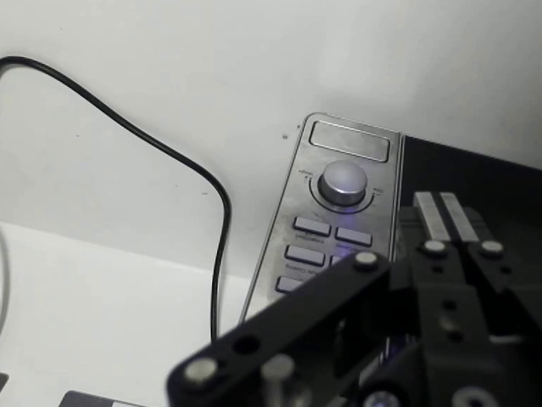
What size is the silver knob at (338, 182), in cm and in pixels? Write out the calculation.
Actual span ~ 3.2 cm
Edge pixels: (319, 178), (366, 188)
Span in pixels = sqrt((366 - 319)**2 + (188 - 178)**2) = 48 px
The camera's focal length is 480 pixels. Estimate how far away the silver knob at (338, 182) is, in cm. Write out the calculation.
Distance from the camera = focal length * actual span / span in pixels = 480 * 3.2 / 48 = 32.0 cm
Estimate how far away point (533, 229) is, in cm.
33.8
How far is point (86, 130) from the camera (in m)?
0.449
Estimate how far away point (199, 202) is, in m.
0.501
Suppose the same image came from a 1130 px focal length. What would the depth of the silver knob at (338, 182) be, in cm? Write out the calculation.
Distance from the camera = focal length * actual span / span in pixels = 1130 * 3.2 / 48 = 75.3 cm
